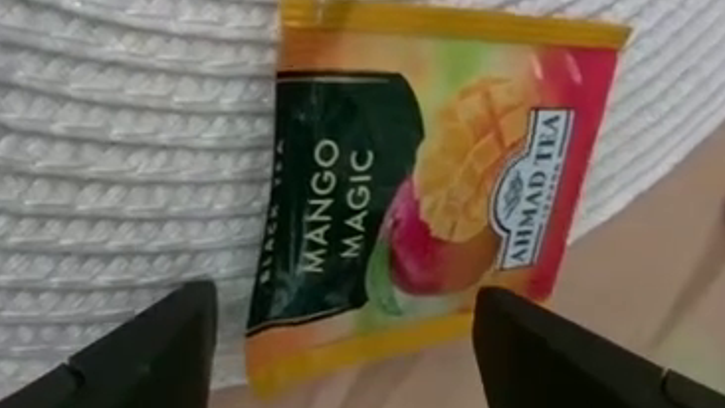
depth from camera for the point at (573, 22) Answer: From where the picture was taken, the point at (573, 22) is about 12.9 centimetres away.
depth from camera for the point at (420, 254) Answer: From where the picture was taken, the point at (420, 254) is about 12.6 centimetres away.
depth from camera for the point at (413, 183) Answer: From where the picture was taken, the point at (413, 183) is about 11.9 centimetres away.
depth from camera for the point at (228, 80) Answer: From where the picture was taken, the point at (228, 80) is about 9.8 centimetres away.
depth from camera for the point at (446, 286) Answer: From where the picture was taken, the point at (446, 286) is about 13.4 centimetres away.
